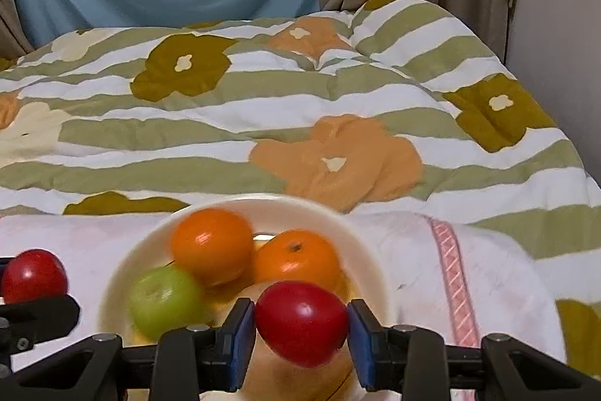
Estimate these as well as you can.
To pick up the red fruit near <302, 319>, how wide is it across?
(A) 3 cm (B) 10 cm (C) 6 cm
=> A
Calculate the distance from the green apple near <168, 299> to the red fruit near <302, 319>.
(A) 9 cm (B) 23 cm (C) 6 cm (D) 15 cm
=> D
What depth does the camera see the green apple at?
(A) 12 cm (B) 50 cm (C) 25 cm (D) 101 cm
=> C
